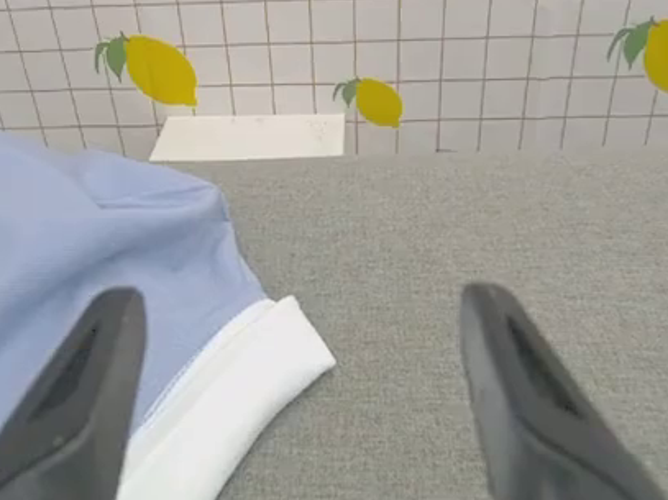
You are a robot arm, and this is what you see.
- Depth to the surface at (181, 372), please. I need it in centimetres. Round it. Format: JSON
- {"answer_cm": 27}
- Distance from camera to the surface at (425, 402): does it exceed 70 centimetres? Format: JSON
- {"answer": false}
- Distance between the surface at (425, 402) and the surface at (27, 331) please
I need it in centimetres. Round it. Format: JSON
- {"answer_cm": 14}
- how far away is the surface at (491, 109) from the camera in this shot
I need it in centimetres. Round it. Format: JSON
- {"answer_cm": 96}
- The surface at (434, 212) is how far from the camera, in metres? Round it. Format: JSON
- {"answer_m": 0.39}
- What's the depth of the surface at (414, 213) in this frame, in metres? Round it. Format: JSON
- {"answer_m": 0.39}
